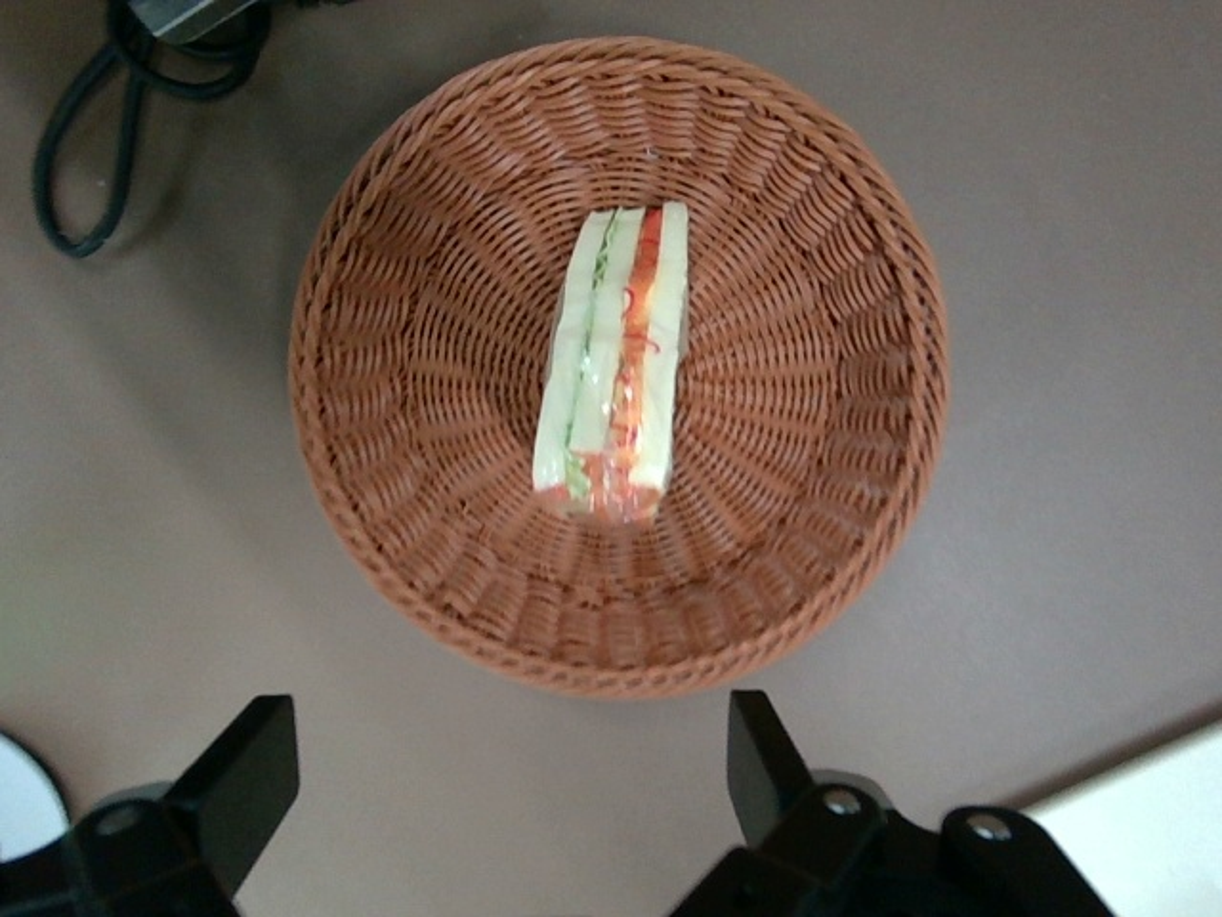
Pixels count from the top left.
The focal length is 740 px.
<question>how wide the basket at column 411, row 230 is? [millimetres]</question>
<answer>Around 294 mm, I'd say.</answer>
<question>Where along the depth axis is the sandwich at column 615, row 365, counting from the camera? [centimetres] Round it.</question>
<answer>Looks like 30 cm.</answer>
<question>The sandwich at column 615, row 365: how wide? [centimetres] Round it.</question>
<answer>5 cm wide.</answer>
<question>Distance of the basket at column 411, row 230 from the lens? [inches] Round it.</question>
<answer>Somewhere near 14 in.</answer>
